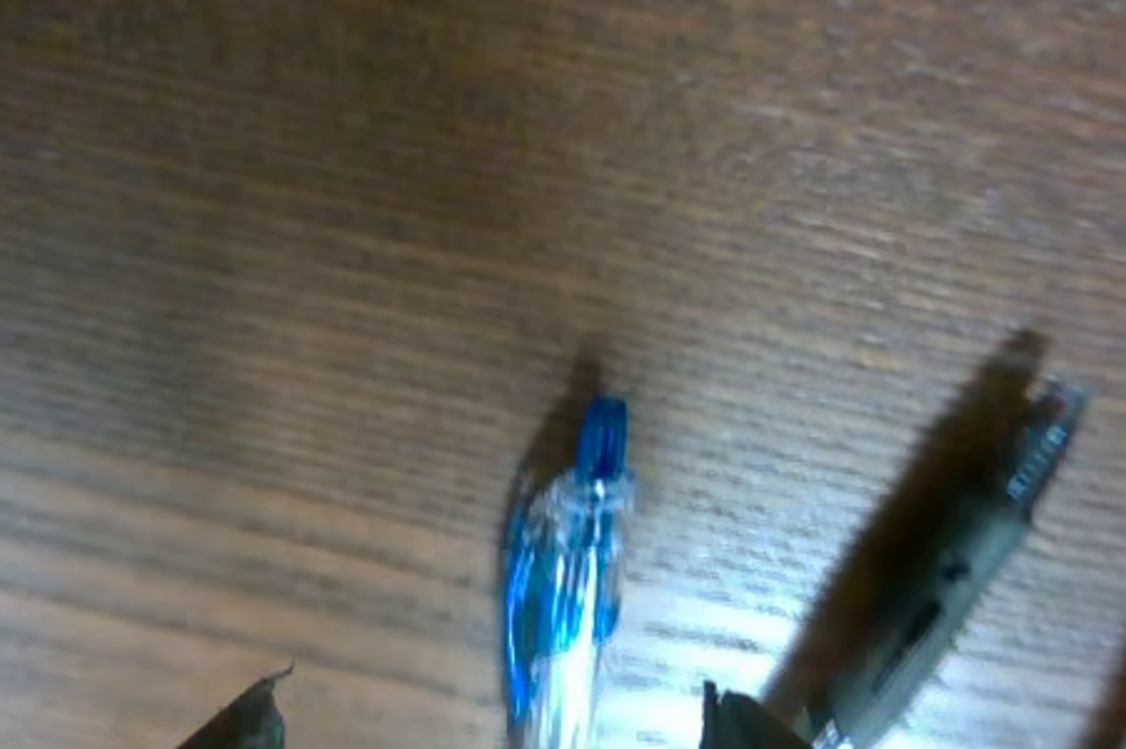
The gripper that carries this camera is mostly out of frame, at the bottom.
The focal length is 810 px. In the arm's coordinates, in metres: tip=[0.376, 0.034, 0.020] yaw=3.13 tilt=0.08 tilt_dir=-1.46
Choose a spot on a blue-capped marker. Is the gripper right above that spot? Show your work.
Blue-capped marker: pixel (565, 528)
Where the gripper would land: (501, 606)
Error right in the image ≈ 0.009 m
Error up in the image ≈ 0.015 m
Image right, in the arm's axes = (cos(yaw), sin(yaw)) = (cos(3.13), sin(3.13)) = (-1.000, 0.012)
Image up, in the arm's axes = (-sin(yaw), cos(yaw)) = (-0.012, -1.000)
Move = error right * image right + error up * image up = 0.009 * (-1.000, 0.012) + 0.015 * (-0.012, -1.000) = (-0.009, -0.015) m
New position = tip + move = (0.376, 0.034) + (-0.009, -0.015) = (0.367, 0.019) m
Length of the move = sqrt((-0.009)^2 + (-0.015)^2) = 0.017 m
Lined up (within 0.02 m)? 0.017 < 0.02, so yes
